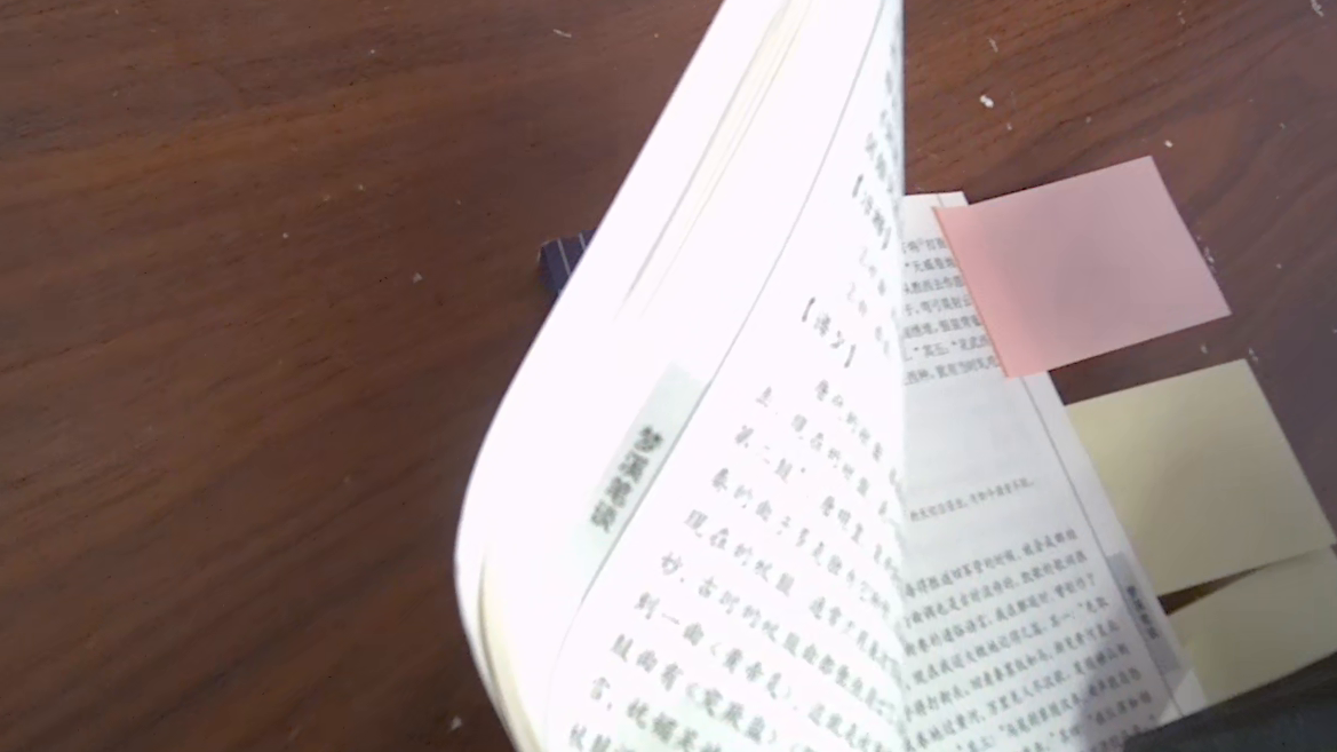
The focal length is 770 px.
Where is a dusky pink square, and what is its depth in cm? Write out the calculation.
Location: (1079, 258)
Opposite edges: (1058, 181), (1110, 351)
Size in the image = √((1110 − 1058)² + (351 − 181)²) = 178 px
Actual size ≈ 5.4 cm
Depth = focal length × actual size / size in the image = 770 × 5.4 / 178 = 23.4 cm
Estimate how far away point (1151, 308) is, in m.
0.235
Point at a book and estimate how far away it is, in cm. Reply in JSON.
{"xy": [819, 635], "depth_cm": 11.6}
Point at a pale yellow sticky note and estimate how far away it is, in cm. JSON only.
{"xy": [1201, 473], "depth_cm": 21.8}
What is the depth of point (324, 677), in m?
0.142
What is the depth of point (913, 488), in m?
0.189
